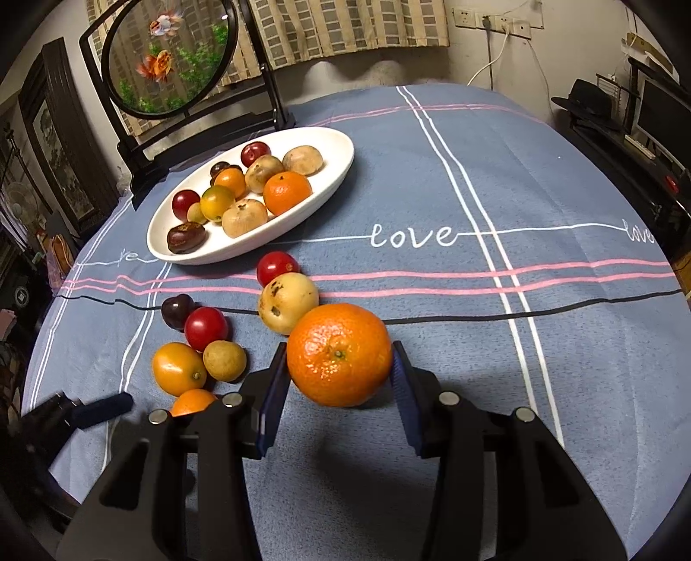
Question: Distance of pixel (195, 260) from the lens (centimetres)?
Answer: Approximately 18.9 cm

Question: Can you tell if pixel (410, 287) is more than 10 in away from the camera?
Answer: No

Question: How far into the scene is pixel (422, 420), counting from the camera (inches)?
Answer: Approximately 2.7 in

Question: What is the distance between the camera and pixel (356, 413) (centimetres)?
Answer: Approximately 12.7 cm

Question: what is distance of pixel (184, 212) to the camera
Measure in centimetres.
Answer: Approximately 26.6 cm

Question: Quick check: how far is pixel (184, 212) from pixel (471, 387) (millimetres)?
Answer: Approximately 323 mm

